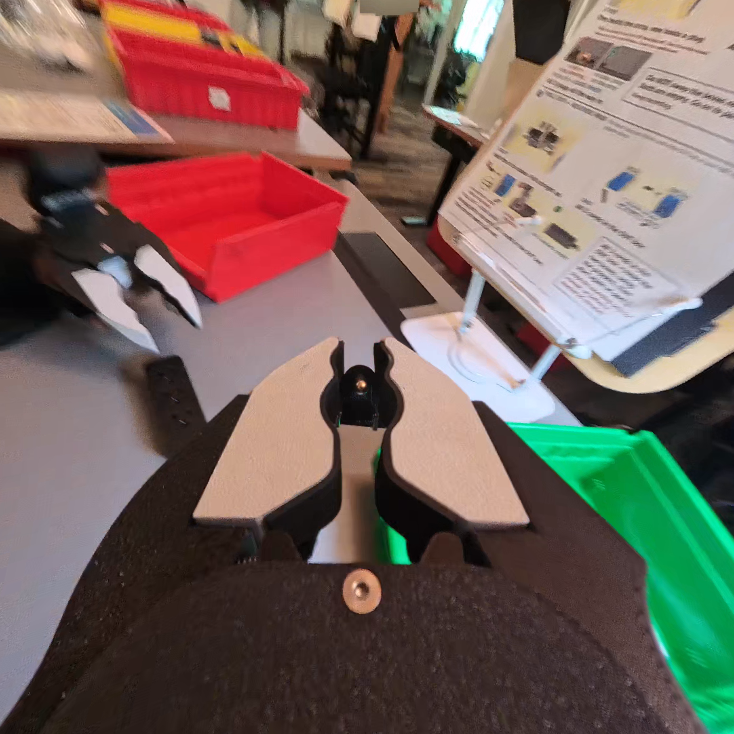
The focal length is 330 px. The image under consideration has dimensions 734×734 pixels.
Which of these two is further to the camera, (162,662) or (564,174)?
(564,174)

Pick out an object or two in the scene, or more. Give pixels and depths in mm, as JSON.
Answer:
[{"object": "black plug", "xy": [357, 395], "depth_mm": 119}, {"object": "tilted printed sheet", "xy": [605, 164], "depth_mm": 323}, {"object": "red bin", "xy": [227, 219], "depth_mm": 610}]

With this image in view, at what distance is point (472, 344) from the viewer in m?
0.535

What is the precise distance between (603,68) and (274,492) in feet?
1.605

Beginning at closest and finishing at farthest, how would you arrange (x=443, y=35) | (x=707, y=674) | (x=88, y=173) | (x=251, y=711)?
1. (x=251, y=711)
2. (x=88, y=173)
3. (x=707, y=674)
4. (x=443, y=35)

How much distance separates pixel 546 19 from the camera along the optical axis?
55.28 inches

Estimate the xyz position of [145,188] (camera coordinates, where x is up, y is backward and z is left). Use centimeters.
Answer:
(26.2, -47.3, 32.7)

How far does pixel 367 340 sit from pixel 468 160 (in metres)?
1.940

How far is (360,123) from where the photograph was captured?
3788mm

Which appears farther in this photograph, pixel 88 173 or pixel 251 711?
pixel 88 173

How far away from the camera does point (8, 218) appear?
470 millimetres

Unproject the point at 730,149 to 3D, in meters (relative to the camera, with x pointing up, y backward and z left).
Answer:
(0.175, -0.265, -0.293)

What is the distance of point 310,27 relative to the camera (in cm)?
470.4

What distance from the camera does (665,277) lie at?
288 millimetres

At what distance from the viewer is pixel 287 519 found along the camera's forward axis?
0.215ft

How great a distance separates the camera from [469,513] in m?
0.065

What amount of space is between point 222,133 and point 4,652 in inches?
36.07

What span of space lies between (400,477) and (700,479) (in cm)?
207.4
